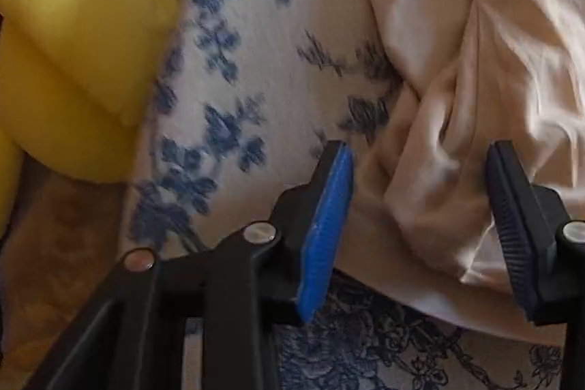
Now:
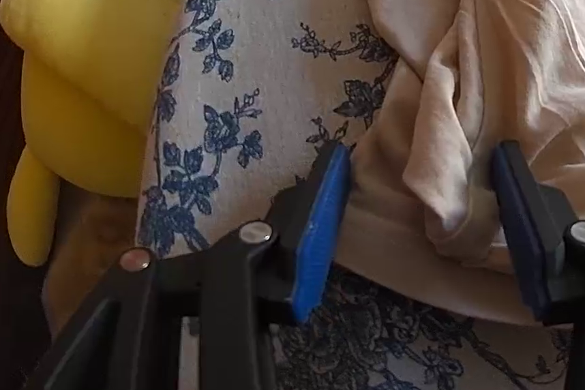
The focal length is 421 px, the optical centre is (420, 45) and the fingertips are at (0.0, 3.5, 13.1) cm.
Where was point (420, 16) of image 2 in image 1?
[426, 42]
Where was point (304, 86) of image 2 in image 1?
[308, 98]
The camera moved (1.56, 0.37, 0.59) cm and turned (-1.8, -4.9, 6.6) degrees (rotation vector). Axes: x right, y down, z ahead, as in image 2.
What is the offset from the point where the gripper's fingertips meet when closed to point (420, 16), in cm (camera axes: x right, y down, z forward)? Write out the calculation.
Match in image 1: (426, 42)
Lens distortion: small
With the camera's turn undone = (426, 42) rotated by (1.8, 4.9, -6.6) degrees = (461, 26)
Shift in x = 461 − 420 = 41 px
Pixels from centre = 461 − 420 = 41 px
Depth = (focal length × move right − pixels from centre × move ahead) ÷ shift = (421 × 1.56 − 41 × 0.59) ÷ 41 = (656.76 − 24.19) ÷ 41 = 632.57 ÷ 41 = 15.4 cm
Right of the camera = (x − centre x) × depth ÷ focal length = (420 − 420) × 15.4 ÷ 421 = 0.0 cm
Down from the camera = (y − centre y) × depth ÷ focal length = (16 − 45) × 15.4 ÷ 421 = -1.1 cm
From the fingertips = (right, down, depth) − fingertips = (0.0, -1.1, 15.4) − (0.0, 3.5, 13.1) = (0.0, -4.6, 2.3) cm
Would closing now pinch that exact spot? no
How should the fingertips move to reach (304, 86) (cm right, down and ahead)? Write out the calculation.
Match in image 1: (308, 98)
Lens distortion: small
With the camera's turn undone = (308, 98) rotated by (1.8, 4.9, -6.6) degrees = (352, 94)
Shift in x = 352 − 304 = 48 px
Pixels from centre = 352 − 420 = -68 px
Depth = (focal length × move right − pixels from centre × move ahead) ÷ shift = (421 × 1.56 − (-68) × 0.59) ÷ 48 = (656.76 − (-40.12)) ÷ 48 = 696.88 ÷ 48 = 14.5 cm
Right of the camera = (x − centre x) × depth ÷ focal length = (304 − 420) × 14.5 ÷ 421 = -4.0 cm
Down from the camera = (y − centre y) × depth ÷ focal length = (86 − 45) × 14.5 ÷ 421 = 1.4 cm
From the fingertips = (right, down, depth) − fingertips = (-4.0, 1.4, 14.5) − (0.0, 3.5, 13.1) = (-4.0, -2.1, 1.4) cm
Would closing now pinch that exact spot? no
